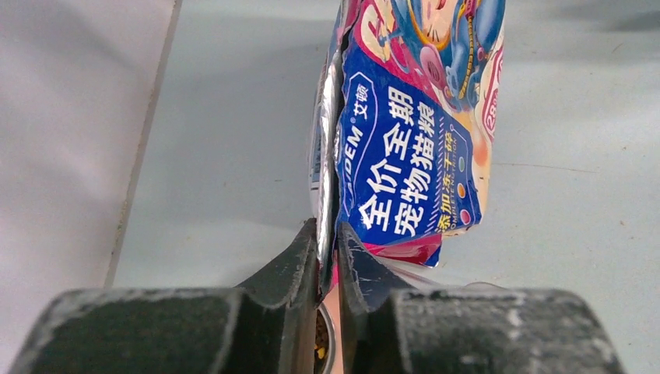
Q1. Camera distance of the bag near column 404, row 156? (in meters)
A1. 0.194 m

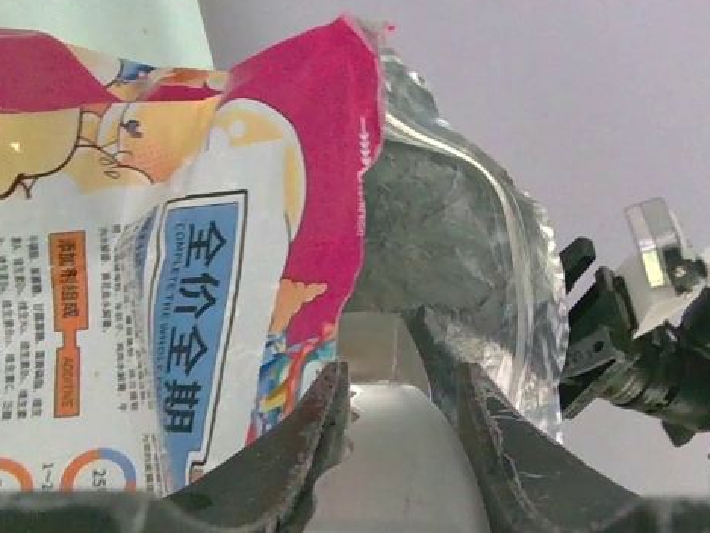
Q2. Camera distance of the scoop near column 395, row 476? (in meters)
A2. 0.089 m

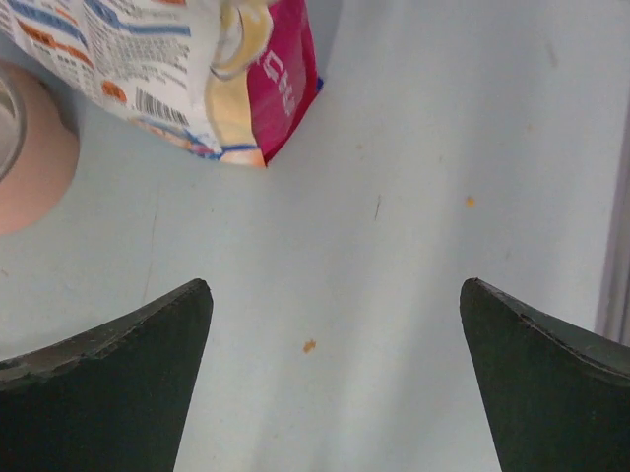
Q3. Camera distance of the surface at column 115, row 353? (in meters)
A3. 0.089 m

